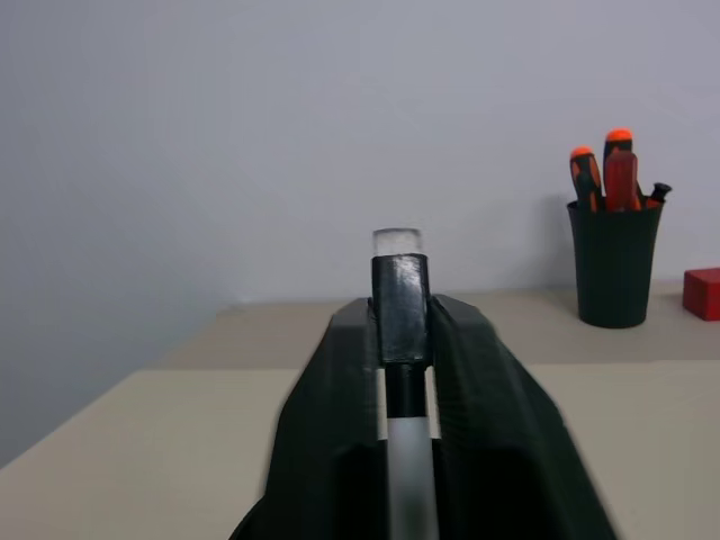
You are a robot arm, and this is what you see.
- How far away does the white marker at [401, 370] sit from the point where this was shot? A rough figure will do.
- about 9 centimetres
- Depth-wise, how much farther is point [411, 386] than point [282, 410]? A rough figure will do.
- about 2 centimetres
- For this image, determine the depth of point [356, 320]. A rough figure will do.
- about 9 centimetres
